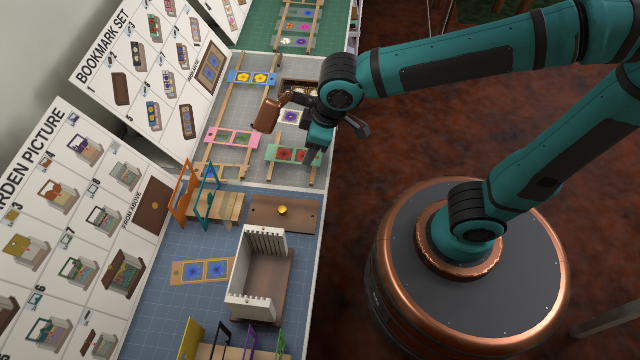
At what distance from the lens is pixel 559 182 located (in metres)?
0.815

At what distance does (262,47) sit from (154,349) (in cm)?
85.6

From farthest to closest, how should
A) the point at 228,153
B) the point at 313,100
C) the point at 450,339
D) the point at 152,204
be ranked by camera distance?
the point at 450,339 → the point at 228,153 → the point at 152,204 → the point at 313,100

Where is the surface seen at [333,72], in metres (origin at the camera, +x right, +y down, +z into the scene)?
(0.023, -0.187, 0.669)

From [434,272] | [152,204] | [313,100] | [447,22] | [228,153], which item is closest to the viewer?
[313,100]

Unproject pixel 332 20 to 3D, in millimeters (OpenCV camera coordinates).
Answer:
(40, -512, 1236)

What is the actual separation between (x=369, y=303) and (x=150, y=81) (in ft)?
3.371

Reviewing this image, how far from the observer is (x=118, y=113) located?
780 millimetres

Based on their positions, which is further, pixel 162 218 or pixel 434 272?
pixel 434 272

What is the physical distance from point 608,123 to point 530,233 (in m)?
0.638

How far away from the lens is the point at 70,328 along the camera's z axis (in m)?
0.632

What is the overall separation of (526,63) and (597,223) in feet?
4.969

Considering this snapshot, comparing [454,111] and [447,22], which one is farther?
[447,22]

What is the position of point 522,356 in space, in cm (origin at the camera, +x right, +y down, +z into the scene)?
(75.1, 65.5, 143.0)

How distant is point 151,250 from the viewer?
2.583 ft

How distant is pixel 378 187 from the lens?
183.4cm

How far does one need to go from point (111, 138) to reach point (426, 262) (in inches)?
34.74

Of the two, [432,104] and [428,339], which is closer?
[428,339]

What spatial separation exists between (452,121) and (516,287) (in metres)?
1.135

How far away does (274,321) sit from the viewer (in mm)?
703

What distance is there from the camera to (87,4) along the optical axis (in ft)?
2.690

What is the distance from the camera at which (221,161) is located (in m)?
0.932

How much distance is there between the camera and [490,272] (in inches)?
45.29
